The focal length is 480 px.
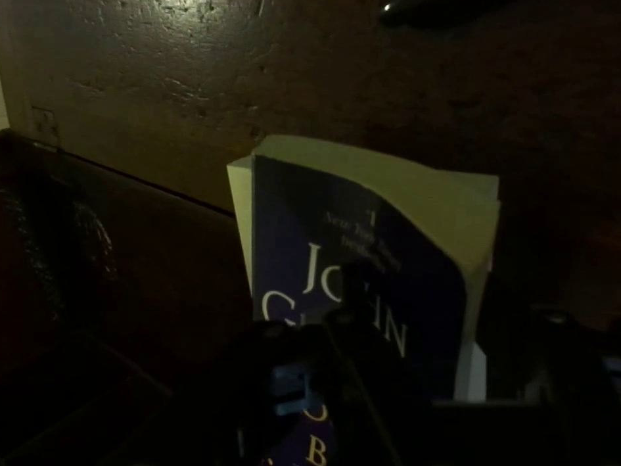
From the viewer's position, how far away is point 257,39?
0.235 metres

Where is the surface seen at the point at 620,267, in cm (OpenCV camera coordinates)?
(10.4, 1.2, 15.7)

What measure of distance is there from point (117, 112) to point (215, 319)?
0.163m

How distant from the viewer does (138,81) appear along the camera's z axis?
1.034 ft

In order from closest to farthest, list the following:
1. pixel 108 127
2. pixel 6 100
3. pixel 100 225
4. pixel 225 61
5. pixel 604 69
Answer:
pixel 604 69
pixel 225 61
pixel 108 127
pixel 100 225
pixel 6 100

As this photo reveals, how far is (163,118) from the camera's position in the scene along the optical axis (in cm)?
30.9

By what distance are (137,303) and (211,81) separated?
0.254 meters

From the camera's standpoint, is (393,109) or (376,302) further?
(393,109)

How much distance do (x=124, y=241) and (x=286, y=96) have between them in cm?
24.2

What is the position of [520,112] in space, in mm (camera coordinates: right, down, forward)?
(72, -42, 163)

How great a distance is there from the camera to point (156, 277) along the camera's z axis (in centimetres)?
39.7

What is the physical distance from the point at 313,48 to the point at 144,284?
0.280 m

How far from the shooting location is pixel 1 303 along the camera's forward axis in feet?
1.703

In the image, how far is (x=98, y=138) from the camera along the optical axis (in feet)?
1.235

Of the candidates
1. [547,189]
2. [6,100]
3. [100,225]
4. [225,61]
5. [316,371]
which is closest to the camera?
[316,371]

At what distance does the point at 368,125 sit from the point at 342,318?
0.108m

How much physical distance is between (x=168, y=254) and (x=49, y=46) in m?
0.187

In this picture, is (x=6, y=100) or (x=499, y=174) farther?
(x=6, y=100)

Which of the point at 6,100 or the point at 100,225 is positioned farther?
the point at 6,100

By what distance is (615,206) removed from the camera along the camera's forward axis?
0.153m

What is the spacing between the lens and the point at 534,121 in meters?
0.161

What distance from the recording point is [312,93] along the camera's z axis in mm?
222

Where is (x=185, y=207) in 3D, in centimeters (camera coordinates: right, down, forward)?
(-8.3, -1.7, 32.6)
